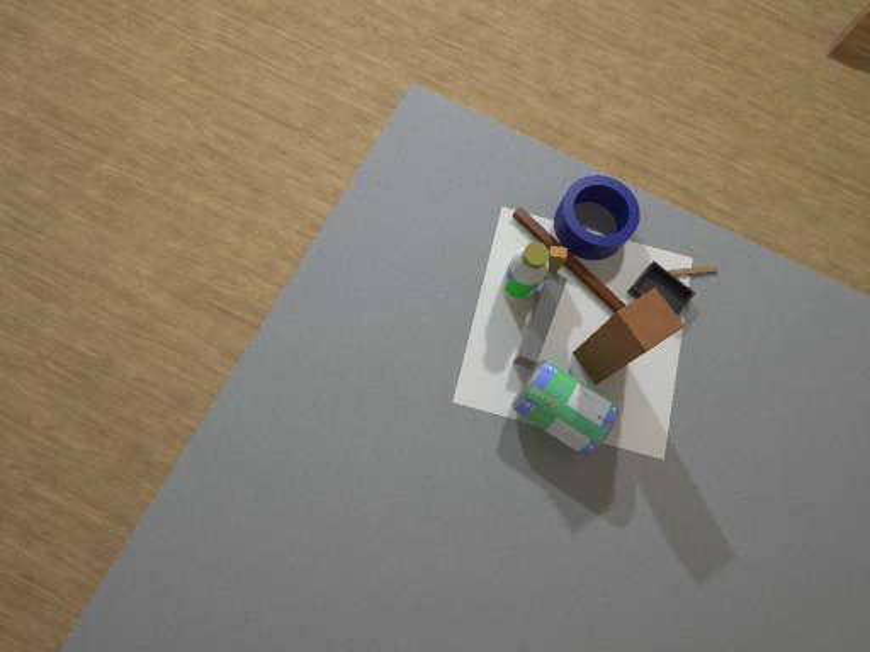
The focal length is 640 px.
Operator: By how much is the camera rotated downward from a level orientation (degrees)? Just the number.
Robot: 72
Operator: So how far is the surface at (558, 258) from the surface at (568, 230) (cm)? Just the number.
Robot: 5.5
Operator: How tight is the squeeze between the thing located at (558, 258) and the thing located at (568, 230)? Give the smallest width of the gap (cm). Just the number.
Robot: 3.1
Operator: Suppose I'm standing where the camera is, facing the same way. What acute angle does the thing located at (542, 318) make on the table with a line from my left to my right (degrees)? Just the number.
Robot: 68
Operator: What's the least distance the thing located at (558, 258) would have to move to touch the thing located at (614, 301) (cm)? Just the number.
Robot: 1.1
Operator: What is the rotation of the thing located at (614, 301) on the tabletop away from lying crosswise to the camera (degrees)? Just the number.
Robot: 46
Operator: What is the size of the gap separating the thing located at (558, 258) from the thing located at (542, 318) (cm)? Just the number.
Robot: 1.0
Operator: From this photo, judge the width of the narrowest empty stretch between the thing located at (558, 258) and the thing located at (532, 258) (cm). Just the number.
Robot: 1.2
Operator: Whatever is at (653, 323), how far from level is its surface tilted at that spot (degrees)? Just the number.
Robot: 0
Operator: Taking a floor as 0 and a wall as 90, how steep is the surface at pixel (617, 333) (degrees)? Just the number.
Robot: 90
